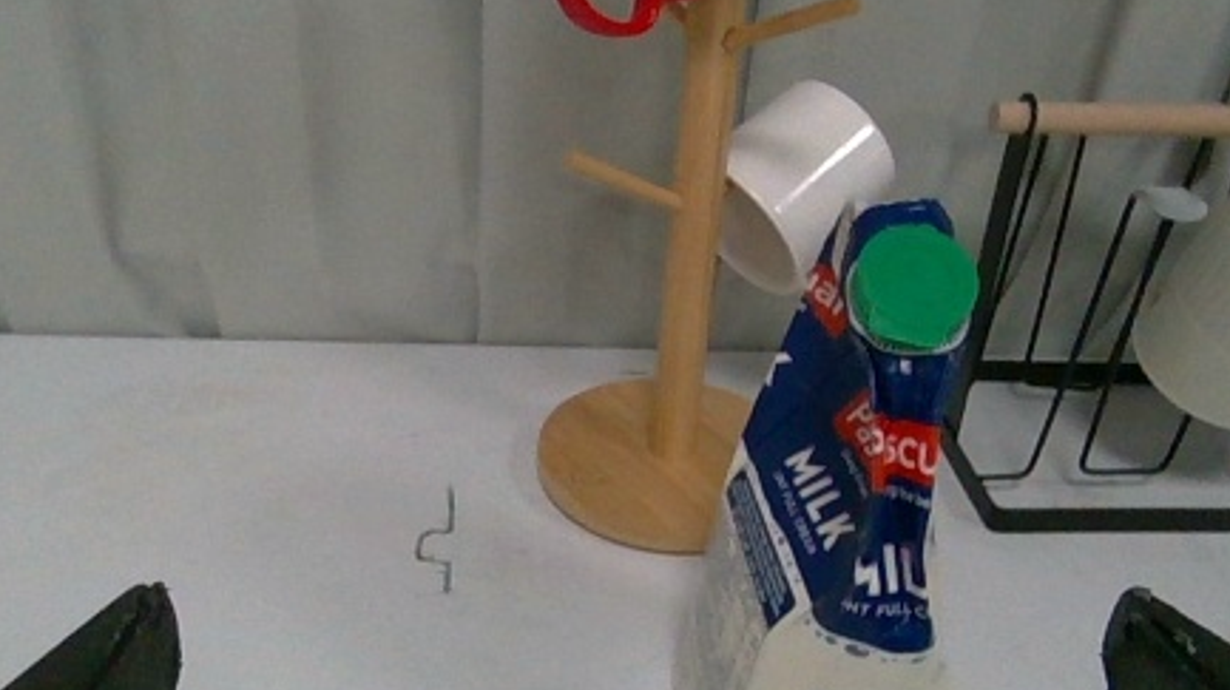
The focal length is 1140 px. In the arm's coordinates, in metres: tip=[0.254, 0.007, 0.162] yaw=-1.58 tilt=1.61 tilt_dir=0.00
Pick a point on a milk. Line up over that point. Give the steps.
Milk: pixel (825, 566)
Going straight down, the gripper lands: below the picture
Error right in the picture ≈ 0.082 m
Error up in the picture ≈ 0.175 m
Picture right, in the arm's axes = (cos(yaw), sin(yaw)) = (cos(-1.58), sin(-1.58)) = (-0.009, -1.000)
Picture up, in the arm's axes = (-sin(yaw), cos(yaw)) = (1.000, -0.009)
Move = error right · picture right + error up · picture up = 0.082 · (-0.009, -1.000) + 0.175 · (1.000, -0.009) = (0.174, -0.084) m
Target = tip + move = (0.254, 0.007) + (0.174, -0.084) = (0.428, -0.077) m
Distance to move = √(0.174² + (-0.084)²) = 0.193 m
Lined up before the move (within 0.02 m)? 0.193 ≥ 0.02, so no
